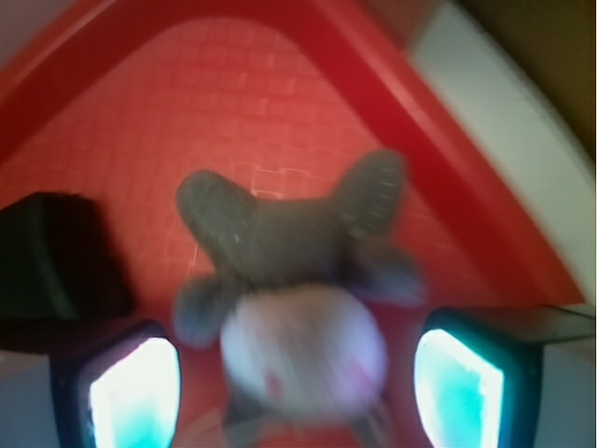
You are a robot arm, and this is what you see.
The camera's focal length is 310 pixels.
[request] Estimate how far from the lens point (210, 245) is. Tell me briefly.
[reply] Point (210, 245) lies at roughly 7.3 centimeters from the camera.
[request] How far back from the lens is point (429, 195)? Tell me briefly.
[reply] The range from the camera to point (429, 195) is 9.6 centimeters.
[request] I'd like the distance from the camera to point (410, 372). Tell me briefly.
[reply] In camera coordinates, point (410, 372) has a depth of 9.6 centimeters.
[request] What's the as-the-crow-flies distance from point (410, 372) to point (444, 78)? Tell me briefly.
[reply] Point (410, 372) and point (444, 78) sit about 10.0 centimeters from each other.
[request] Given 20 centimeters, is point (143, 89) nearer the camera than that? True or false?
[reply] true
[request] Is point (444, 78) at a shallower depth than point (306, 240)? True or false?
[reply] false
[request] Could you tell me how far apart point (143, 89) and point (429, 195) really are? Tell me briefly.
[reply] From point (143, 89) to point (429, 195) it is 9.9 centimeters.
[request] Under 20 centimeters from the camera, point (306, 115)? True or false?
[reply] true
